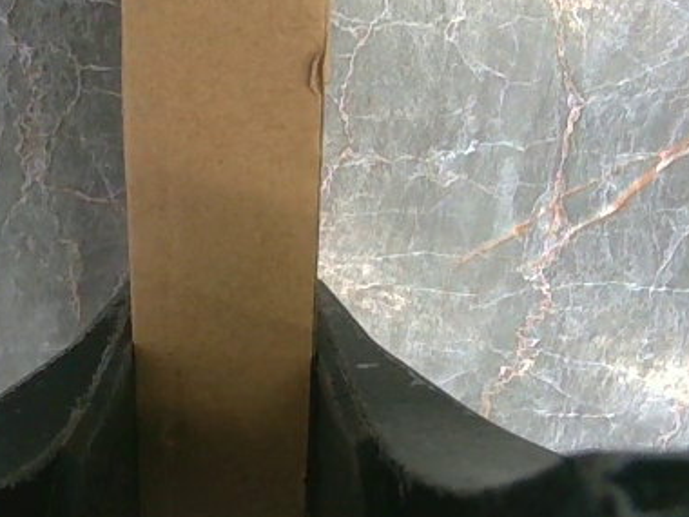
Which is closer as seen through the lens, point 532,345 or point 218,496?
point 218,496

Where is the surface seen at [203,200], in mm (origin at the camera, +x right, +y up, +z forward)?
(-18, 7, 99)

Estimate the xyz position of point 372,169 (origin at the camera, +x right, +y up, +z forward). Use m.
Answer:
(0.006, 0.022, 0.192)

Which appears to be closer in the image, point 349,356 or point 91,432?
point 91,432

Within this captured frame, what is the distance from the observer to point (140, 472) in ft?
0.333

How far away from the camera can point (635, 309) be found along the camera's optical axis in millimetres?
221

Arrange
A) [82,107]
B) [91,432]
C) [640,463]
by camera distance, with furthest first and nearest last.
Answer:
[82,107], [91,432], [640,463]

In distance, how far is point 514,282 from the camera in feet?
0.691

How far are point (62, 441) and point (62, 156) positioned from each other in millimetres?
114

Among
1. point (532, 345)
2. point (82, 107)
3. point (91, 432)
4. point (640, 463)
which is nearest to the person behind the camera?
point (640, 463)

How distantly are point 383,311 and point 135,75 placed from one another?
123 millimetres

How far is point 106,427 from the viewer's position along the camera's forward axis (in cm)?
8.0

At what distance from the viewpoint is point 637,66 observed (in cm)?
19.7

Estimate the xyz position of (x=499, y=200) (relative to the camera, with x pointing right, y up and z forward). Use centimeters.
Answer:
(3.8, 1.5, 20.2)

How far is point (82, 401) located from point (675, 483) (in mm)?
67

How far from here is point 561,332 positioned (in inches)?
8.62

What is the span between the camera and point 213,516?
0.114 m

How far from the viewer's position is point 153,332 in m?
0.105

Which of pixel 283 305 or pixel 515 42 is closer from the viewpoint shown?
pixel 283 305

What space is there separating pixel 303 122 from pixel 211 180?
1.4 cm

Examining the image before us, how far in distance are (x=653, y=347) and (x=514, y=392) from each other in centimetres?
4.0

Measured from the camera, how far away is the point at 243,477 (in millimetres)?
113
